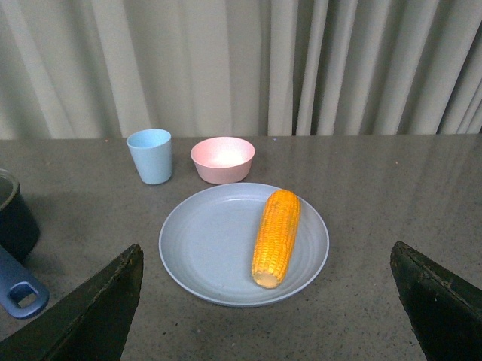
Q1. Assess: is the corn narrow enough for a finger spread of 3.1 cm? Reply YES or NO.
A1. NO

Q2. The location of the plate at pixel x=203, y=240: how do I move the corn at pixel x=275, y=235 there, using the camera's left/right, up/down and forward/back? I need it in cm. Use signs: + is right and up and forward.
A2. (-9.5, -1.6, 5.5)

